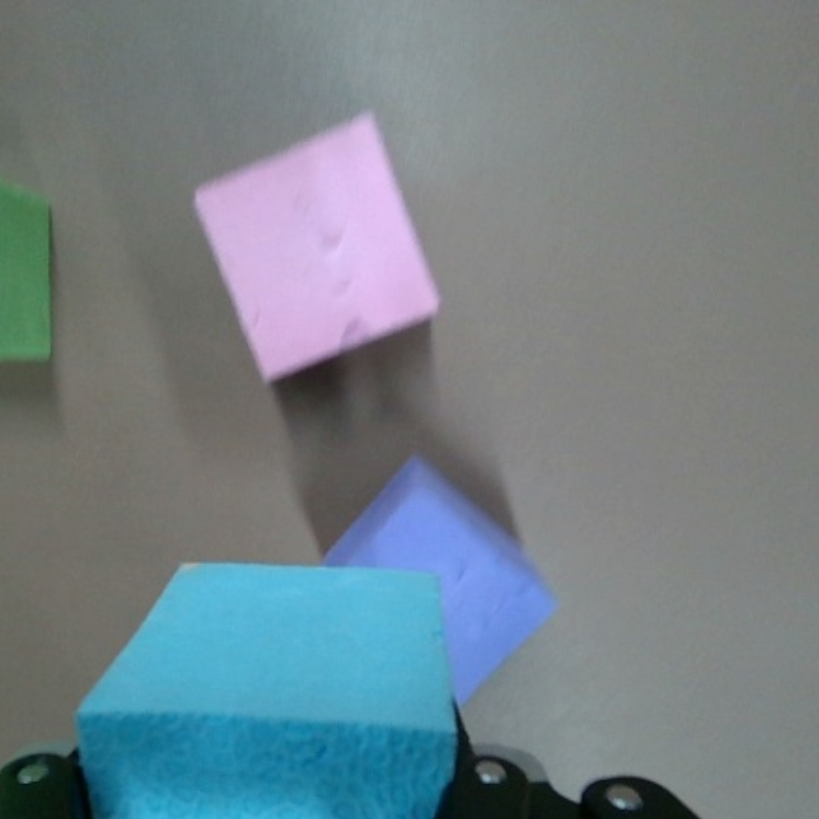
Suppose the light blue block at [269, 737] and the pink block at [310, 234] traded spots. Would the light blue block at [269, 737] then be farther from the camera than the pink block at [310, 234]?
Yes
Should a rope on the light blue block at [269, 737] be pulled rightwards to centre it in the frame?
Yes
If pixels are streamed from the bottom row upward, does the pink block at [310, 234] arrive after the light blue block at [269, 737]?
Yes
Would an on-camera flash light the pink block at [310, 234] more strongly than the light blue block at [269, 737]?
No
